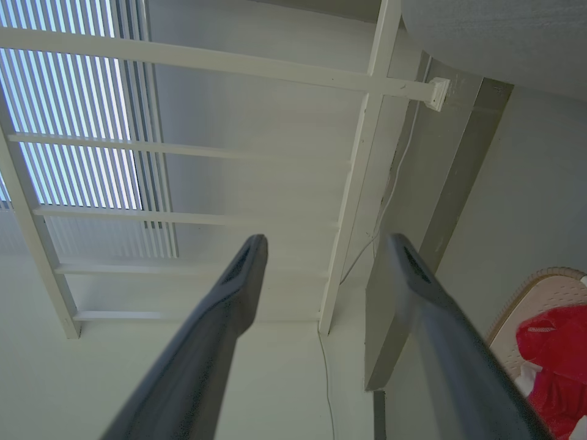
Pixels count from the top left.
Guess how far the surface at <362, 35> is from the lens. Approx. 84.2 cm
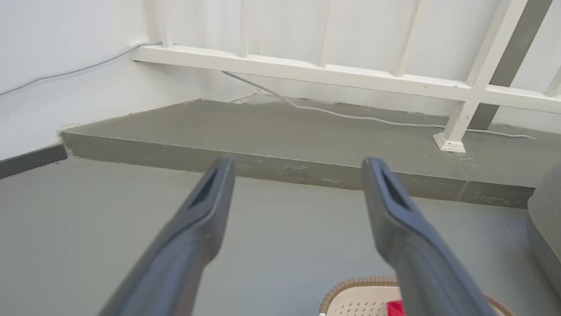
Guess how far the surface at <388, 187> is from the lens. Approx. 9.1 cm
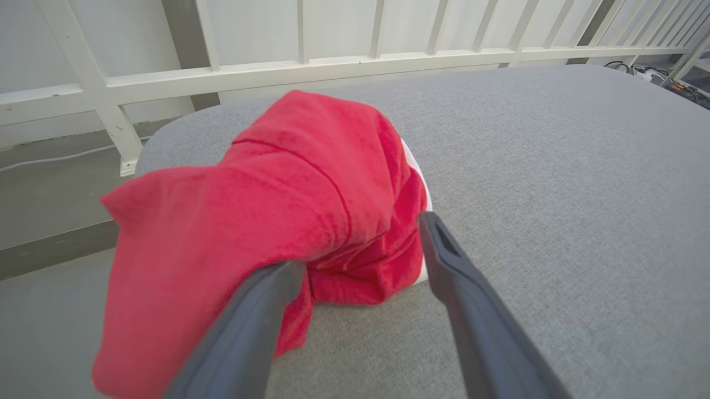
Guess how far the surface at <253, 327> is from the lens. Approx. 6.5 cm
